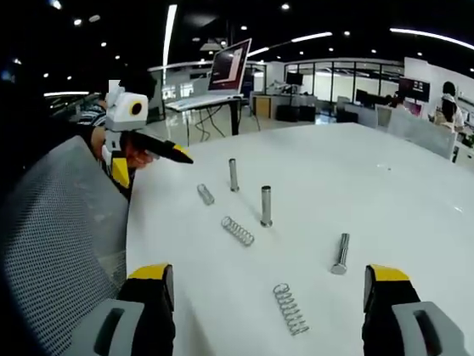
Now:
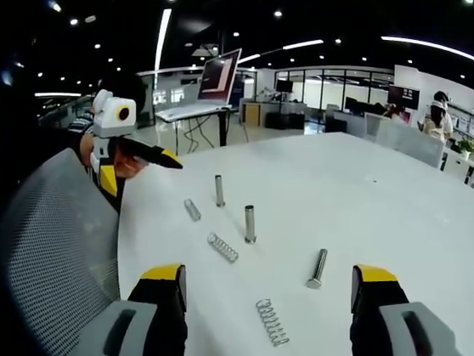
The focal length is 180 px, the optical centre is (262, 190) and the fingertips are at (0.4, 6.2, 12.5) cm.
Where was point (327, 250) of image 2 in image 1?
[349, 235]
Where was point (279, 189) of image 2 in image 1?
[295, 175]
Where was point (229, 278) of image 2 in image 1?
[244, 262]
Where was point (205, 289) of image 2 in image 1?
[219, 274]
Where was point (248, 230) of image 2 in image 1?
[264, 213]
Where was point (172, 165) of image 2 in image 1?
[182, 159]
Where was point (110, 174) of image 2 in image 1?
[123, 167]
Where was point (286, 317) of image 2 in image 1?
[306, 305]
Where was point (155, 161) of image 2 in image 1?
[165, 156]
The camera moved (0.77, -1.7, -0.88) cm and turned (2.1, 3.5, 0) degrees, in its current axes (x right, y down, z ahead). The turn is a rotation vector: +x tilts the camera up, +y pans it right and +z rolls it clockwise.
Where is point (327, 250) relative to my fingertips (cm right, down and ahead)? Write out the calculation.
Match in image 1: (349, 235)
Lens distortion: too large to triangulate
Depth ~ 22.9 cm
Right of the camera ~ 9.0 cm
Down from the camera ~ 8.4 cm
From the fingertips = (right, down, depth) - fingertips = (9.0, 8.4, 22.9) - (0.4, 6.2, 12.5) = (8.6, 2.2, 10.4) cm
Would closing now pinch that exact spot? no
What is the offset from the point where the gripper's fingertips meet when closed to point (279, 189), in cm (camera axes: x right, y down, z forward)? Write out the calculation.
Match in image 1: (295, 175)
Lens distortion: small
Without the rotation = (295, 175) rotated by (-2.1, -3.5, 0) degrees = (284, 182)
Shift in y = 182 - 189 = -7 px, too small to triangulate
Depth ~ 38.2 cm
Right of the camera = (x - centre x) * depth / focal length = (279 - 262) * 38.2 / 180 = 3.6 cm
Down from the camera = (y - centre y) * depth / focal length = (189 - 190) * 38.2 / 180 = -0.2 cm
From the fingertips = (right, down, depth) - fingertips = (3.6, -0.2, 38.2) - (0.4, 6.2, 12.5) = (3.2, -6.4, 25.7) cm
Would closing now pinch that exact spot? no
